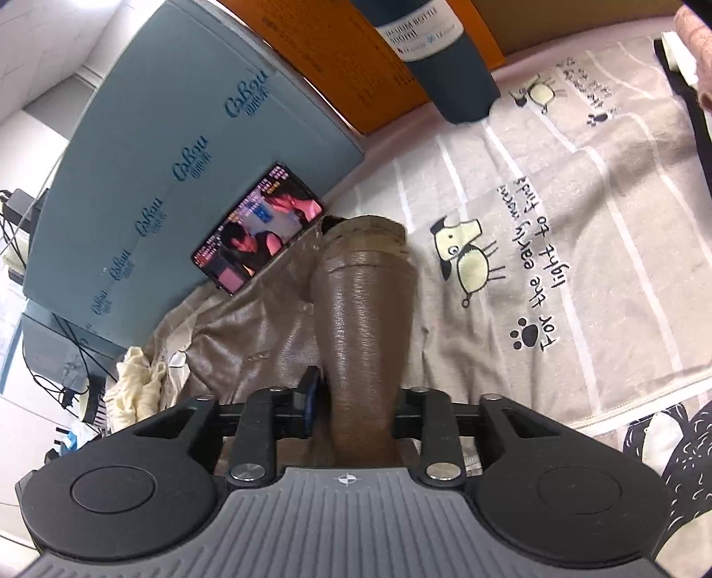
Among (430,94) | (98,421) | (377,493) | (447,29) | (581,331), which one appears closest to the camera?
(377,493)

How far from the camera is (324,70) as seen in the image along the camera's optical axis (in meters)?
0.288

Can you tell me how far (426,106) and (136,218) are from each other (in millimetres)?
342

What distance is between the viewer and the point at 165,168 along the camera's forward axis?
28.4 cm

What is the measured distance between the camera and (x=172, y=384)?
0.380 m

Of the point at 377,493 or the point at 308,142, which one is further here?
the point at 308,142

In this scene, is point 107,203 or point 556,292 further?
point 107,203

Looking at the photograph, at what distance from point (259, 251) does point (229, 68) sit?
0.197 meters

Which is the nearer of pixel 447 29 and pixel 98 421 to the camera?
pixel 447 29

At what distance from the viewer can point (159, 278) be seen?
0.375 m

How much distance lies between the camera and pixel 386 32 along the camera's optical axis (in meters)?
0.198

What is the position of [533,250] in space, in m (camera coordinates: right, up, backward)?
(0.100, 0.026, -0.158)

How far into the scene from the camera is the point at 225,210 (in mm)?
337

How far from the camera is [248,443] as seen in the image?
2.69 inches

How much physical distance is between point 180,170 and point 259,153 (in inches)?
3.28

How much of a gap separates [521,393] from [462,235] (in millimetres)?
98

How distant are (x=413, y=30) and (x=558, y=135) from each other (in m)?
0.133

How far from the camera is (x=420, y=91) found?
0.304 m

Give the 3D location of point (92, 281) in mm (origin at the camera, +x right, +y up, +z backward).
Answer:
(-336, 24, -347)

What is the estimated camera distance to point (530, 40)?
0.759 ft

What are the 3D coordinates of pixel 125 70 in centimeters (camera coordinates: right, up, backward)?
(-20.3, 21.0, -20.0)

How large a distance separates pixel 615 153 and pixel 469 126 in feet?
0.486

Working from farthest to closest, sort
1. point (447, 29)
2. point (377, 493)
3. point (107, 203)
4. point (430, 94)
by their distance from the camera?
1. point (107, 203)
2. point (430, 94)
3. point (447, 29)
4. point (377, 493)
